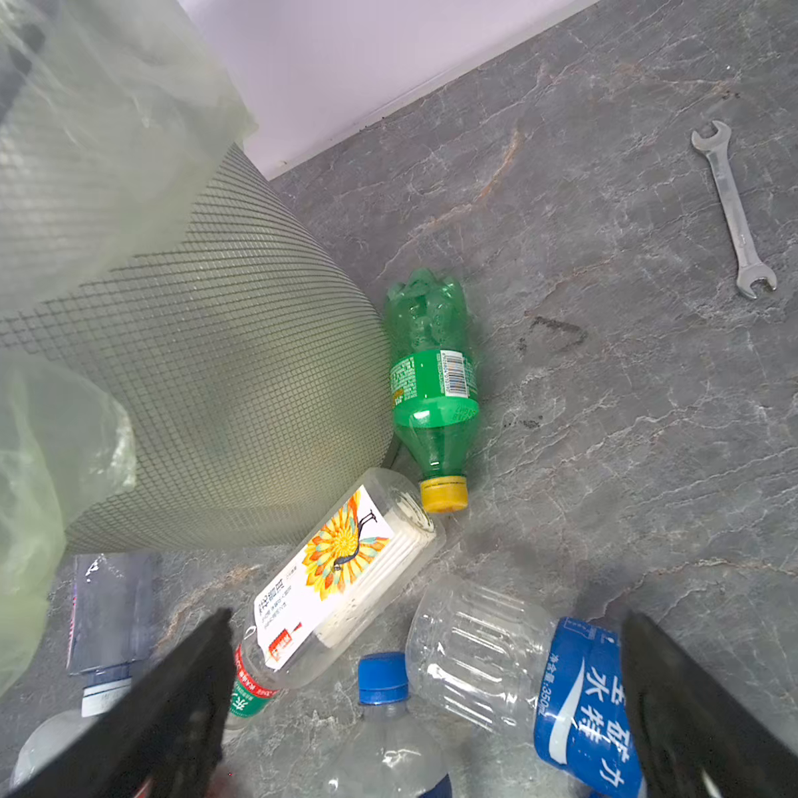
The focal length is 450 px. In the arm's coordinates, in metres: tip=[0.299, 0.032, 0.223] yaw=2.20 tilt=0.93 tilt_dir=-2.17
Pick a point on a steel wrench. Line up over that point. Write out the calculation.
Steel wrench: pixel (733, 207)
Where the gripper would land: (563, 599)
Error right in the image ≈ 0.142 m
Error up in the image ≈ 0.231 m
Image right, in the arm's axes = (cos(yaw), sin(yaw)) = (cos(2.20), sin(2.20)) = (-0.589, 0.808)
Image up, in the arm's axes = (-sin(yaw), cos(yaw)) = (-0.808, -0.589)
Move = error right · image right + error up · image up = 0.142 · (-0.589, 0.808) + 0.231 · (-0.808, -0.589) = (-0.270, -0.021) m
Goal = tip + move = (0.299, 0.032) + (-0.270, -0.021) = (0.029, 0.011) m
Length of the move = √((-0.270)² + (-0.021)²) = 0.271 m
Lined up before moving (within 0.02 m)? 0.271 ≥ 0.02, so no
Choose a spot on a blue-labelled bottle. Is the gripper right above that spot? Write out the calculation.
Blue-labelled bottle: pixel (527, 670)
Where the gripper would land: (563, 599)
Error right in the image ≈ -0.013 m
Error up in the image ≈ -0.028 m
Image right, in the arm's axes = (cos(yaw), sin(yaw)) = (cos(2.20), sin(2.20)) = (-0.589, 0.808)
Image up, in the arm's axes = (-sin(yaw), cos(yaw)) = (-0.808, -0.589)
Move = error right · image right + error up · image up = -0.013 · (-0.589, 0.808) + (-0.028) · (-0.808, -0.589) = (0.030, 0.006) m
Goal = tip + move = (0.299, 0.032) + (0.030, 0.006) = (0.329, 0.038) m
Length of the move = √(0.030² + 0.006²) = 0.031 m
Lined up (within 0.02 m)? 0.031 ≥ 0.02, so no
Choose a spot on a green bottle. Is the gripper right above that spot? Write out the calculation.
Green bottle: pixel (432, 373)
Where the gripper would land: (563, 599)
Error right in the image ≈ -0.060 m
Error up in the image ≈ 0.130 m
Image right, in the arm's axes = (cos(yaw), sin(yaw)) = (cos(2.20), sin(2.20)) = (-0.589, 0.808)
Image up, in the arm's axes = (-sin(yaw), cos(yaw)) = (-0.808, -0.589)
Move = error right · image right + error up · image up = -0.060 · (-0.589, 0.808) + 0.130 · (-0.808, -0.589) = (-0.070, -0.125) m
Goal = tip + move = (0.299, 0.032) + (-0.070, -0.125) = (0.229, -0.093) m
Length of the move = √((-0.070)² + (-0.125)²) = 0.143 m
Lined up (within 0.02 m)? 0.143 ≥ 0.02, so no
